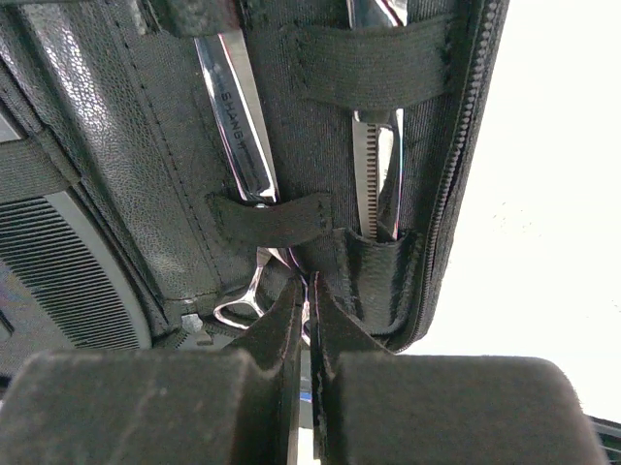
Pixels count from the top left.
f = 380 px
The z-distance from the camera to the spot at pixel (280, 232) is 12.2 cm.
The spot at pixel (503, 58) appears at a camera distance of 9.4 cm.
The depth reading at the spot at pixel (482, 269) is 15.0 cm.
